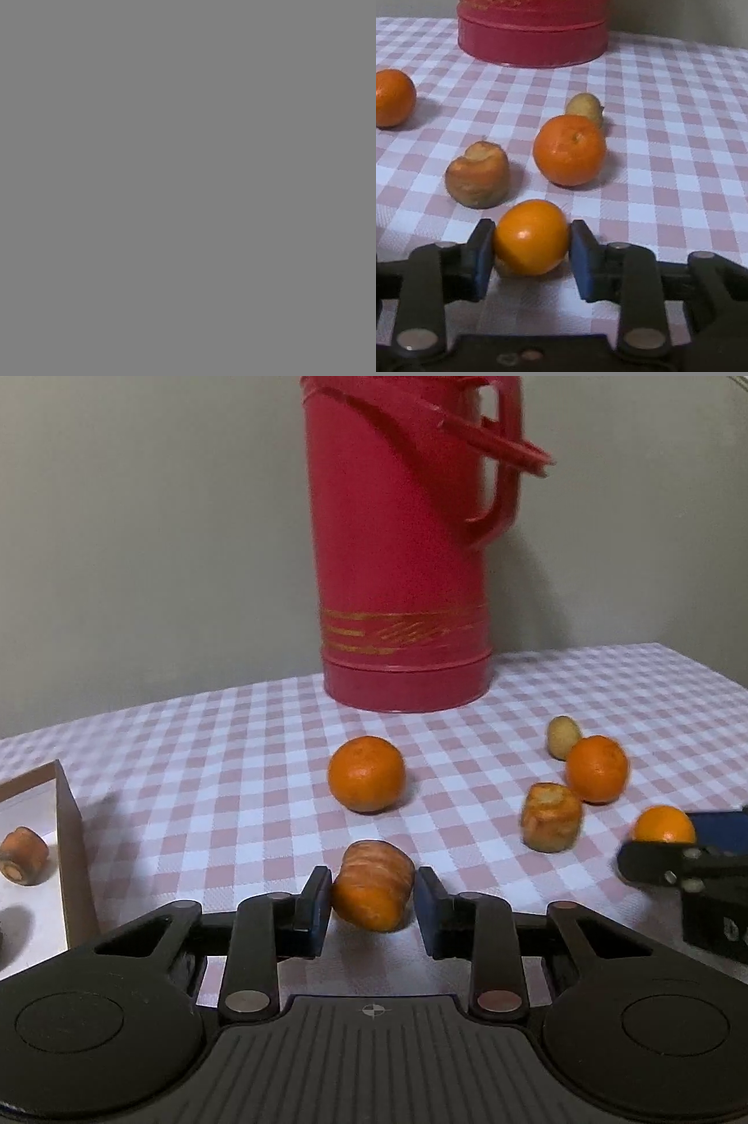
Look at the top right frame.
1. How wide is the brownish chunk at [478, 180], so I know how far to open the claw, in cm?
I'd say 3.4 cm.
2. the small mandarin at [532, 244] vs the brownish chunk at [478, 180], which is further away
My answer is the brownish chunk.
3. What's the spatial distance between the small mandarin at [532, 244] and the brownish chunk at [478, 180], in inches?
roughly 2.6 in
